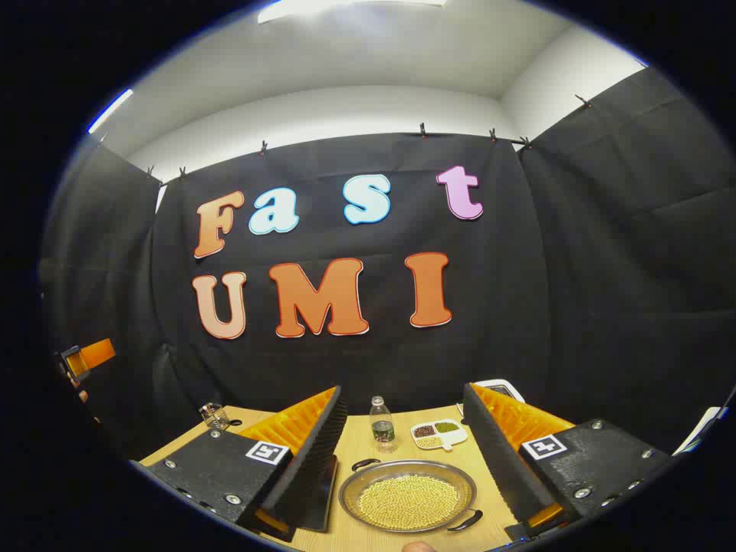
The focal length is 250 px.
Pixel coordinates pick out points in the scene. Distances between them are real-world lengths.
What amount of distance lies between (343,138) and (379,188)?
0.353m

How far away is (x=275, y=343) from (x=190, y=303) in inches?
16.74

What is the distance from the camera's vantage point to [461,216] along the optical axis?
87.5 cm

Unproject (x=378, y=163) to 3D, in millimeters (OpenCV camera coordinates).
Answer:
(29, -516, 897)

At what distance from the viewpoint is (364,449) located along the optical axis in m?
0.517

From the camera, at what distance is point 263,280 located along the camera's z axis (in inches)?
31.89

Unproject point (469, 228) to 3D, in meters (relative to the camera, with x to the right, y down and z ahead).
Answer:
(0.387, -0.213, 0.869)

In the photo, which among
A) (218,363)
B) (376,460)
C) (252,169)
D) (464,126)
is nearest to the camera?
(376,460)

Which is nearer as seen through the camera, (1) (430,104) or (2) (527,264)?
(2) (527,264)

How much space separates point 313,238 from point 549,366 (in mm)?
1078

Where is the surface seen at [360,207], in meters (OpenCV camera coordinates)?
(-0.031, -0.282, 0.858)

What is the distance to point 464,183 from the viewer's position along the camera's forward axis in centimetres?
89.9

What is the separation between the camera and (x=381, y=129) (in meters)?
1.092

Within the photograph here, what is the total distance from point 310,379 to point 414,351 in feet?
1.271

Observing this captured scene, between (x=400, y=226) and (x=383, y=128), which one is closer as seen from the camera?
(x=400, y=226)

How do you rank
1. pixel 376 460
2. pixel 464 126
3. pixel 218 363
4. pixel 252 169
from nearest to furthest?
pixel 376 460 → pixel 218 363 → pixel 252 169 → pixel 464 126

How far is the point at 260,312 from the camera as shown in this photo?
797 mm

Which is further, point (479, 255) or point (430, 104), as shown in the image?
point (430, 104)

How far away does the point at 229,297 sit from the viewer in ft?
2.633

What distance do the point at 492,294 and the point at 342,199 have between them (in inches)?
26.99

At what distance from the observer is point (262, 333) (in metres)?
0.791

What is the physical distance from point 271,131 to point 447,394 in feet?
5.796

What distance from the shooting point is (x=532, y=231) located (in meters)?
0.852
